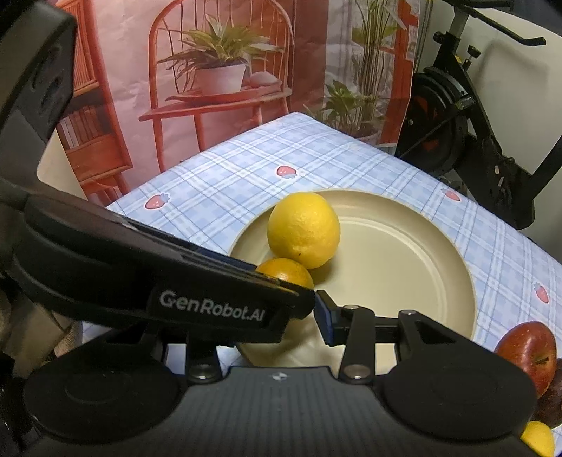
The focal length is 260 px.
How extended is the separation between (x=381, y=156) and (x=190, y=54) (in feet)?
1.83

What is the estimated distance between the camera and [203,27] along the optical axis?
0.50 m

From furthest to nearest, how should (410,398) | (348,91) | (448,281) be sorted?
1. (348,91)
2. (448,281)
3. (410,398)

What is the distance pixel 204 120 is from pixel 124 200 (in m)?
0.51

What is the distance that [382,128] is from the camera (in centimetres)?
91.8

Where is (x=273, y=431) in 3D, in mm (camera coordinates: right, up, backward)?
(-1, -37, -39)

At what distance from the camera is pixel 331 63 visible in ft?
2.23

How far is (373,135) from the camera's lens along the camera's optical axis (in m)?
0.93

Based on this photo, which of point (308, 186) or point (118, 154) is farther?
point (118, 154)

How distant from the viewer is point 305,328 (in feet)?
0.55

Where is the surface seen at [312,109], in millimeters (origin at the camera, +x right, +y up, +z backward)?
(109, 402, -786)

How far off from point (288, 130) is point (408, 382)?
399 mm

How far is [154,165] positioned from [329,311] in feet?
2.56

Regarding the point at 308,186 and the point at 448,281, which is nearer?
the point at 448,281

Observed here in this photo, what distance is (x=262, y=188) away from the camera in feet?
0.93

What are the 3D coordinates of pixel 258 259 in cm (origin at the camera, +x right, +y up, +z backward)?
(-1.5, -2.0, -19.5)

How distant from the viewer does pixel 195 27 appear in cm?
49.1

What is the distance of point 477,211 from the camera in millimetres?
268

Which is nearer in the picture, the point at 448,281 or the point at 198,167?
the point at 448,281

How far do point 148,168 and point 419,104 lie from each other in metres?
1.06

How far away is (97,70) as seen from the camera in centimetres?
45.6

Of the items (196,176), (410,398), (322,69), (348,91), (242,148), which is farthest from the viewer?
(348,91)

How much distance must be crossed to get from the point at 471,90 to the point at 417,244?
0.88 metres
